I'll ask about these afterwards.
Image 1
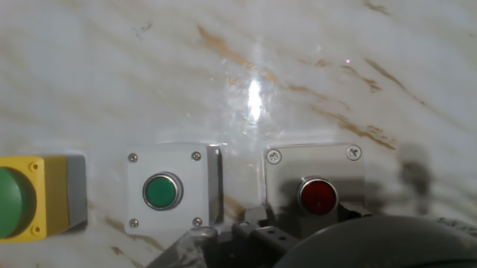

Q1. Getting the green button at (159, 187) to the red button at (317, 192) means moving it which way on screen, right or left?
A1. right

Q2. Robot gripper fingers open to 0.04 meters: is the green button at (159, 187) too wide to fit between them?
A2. no

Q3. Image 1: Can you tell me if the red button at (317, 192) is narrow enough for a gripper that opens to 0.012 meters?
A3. no

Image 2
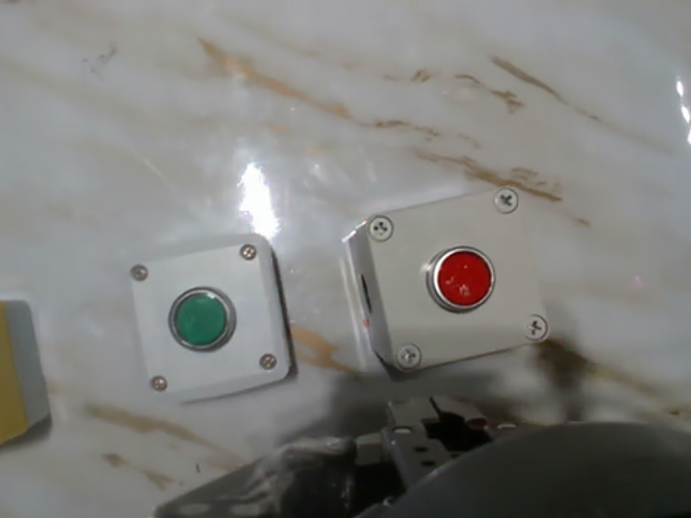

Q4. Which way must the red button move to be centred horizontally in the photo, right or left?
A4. left

